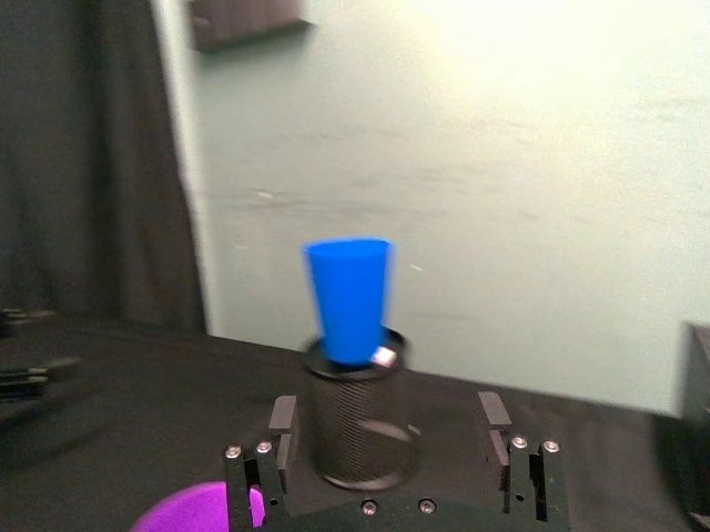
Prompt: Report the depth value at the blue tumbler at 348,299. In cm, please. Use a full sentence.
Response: Measured from the camera, the blue tumbler at 348,299 is 29.3 cm away.

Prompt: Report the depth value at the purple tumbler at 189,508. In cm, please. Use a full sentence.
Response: Measured from the camera, the purple tumbler at 189,508 is 22.2 cm away.

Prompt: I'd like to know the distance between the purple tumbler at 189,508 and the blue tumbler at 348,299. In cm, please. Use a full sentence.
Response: The real-world distance between the purple tumbler at 189,508 and the blue tumbler at 348,299 is approximately 14.8 cm.

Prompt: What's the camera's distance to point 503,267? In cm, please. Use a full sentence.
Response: As far as I can tell, point 503,267 is 72.8 cm from the camera.

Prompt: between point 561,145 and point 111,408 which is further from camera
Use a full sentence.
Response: Between point 561,145 and point 111,408, the object deeper in the scene is point 561,145.

